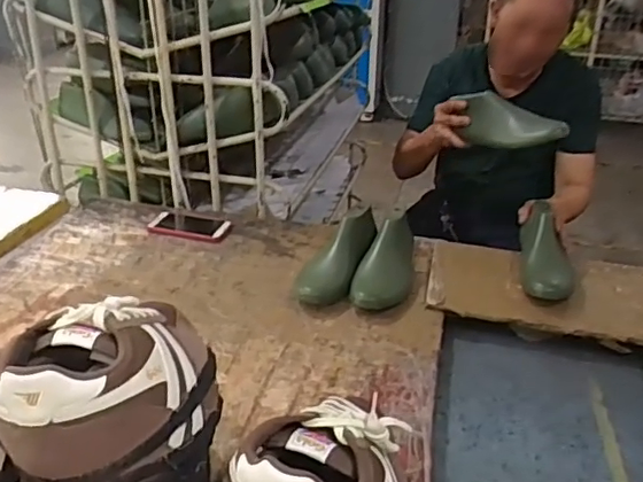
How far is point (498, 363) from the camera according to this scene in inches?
39.82

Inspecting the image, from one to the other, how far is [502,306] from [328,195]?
110.5 centimetres

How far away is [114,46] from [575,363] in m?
1.049

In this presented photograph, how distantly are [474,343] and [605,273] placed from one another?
318mm

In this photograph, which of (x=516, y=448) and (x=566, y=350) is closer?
(x=516, y=448)

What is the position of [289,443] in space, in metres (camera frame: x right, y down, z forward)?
(-0.026, 0.166, 0.522)

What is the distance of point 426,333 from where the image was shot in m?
1.004

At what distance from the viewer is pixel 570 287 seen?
1.081m

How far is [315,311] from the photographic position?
3.412ft

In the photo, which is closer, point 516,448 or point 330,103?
point 516,448

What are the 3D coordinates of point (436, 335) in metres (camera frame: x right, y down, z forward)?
(0.180, 0.148, 0.997)

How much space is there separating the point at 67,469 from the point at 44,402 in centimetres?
6.7

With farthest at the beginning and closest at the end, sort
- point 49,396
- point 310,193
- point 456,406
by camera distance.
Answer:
point 310,193 → point 456,406 → point 49,396

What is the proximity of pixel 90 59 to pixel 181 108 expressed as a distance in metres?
0.213

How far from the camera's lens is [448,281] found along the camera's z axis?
1127 mm

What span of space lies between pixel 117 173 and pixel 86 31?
30.3 cm

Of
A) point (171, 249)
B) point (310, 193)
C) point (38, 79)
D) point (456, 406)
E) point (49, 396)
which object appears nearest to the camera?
point (49, 396)

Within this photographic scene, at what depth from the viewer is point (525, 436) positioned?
0.862 metres

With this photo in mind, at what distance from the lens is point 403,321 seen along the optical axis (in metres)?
1.031

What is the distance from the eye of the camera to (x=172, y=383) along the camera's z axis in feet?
1.813

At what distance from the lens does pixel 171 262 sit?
117.0cm

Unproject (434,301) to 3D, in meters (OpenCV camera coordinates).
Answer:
(0.189, 0.101, 1.068)

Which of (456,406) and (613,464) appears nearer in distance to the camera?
(613,464)
